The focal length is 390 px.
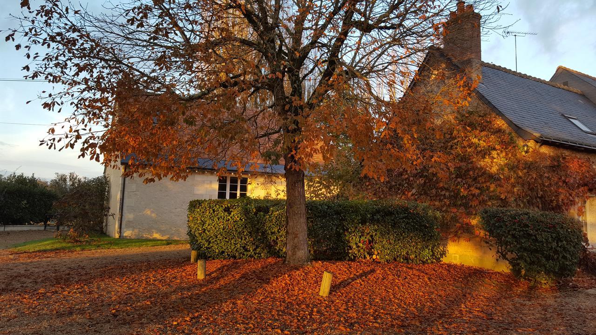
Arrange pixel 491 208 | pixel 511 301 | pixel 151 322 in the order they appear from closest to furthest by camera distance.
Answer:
pixel 151 322
pixel 511 301
pixel 491 208

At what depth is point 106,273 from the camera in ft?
24.4

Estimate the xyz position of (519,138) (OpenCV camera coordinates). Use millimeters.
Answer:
(5969, -785, 10477)

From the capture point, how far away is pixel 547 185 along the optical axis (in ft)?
32.1

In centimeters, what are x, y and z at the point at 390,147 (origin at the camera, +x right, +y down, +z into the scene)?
(140, -30, 591)

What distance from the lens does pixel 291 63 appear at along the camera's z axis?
271 inches

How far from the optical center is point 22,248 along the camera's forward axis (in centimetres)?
1152

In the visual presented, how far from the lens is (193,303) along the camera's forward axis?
5457 millimetres

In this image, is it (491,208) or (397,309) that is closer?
(397,309)

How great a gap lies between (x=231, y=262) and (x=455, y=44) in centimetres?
643

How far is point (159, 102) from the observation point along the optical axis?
19.2 feet

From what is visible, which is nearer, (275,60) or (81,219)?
(275,60)

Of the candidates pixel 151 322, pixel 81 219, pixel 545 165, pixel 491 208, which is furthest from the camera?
pixel 81 219

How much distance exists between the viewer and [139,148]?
22.2ft

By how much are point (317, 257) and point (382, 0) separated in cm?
535

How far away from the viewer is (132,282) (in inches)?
261

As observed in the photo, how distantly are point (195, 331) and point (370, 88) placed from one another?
4.69 m

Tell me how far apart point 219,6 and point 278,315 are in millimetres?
5124

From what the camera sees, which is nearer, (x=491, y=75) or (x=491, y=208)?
(x=491, y=208)

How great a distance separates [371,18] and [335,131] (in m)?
2.68

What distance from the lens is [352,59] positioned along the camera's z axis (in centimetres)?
693

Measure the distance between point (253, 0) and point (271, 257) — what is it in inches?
207

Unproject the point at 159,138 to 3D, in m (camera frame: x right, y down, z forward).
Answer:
(-2.48, -0.51, 6.98)
